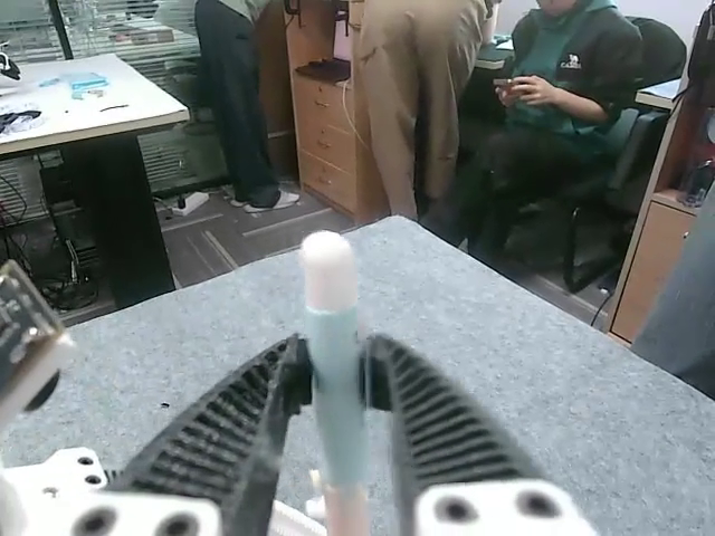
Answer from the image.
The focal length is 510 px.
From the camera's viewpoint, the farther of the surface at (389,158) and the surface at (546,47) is the surface at (389,158).
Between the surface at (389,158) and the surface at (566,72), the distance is 0.60 m.
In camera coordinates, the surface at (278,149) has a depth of 2.45 m.
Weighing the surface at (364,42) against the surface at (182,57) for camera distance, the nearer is the surface at (364,42).
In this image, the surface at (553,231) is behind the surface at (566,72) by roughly 0.43 m.
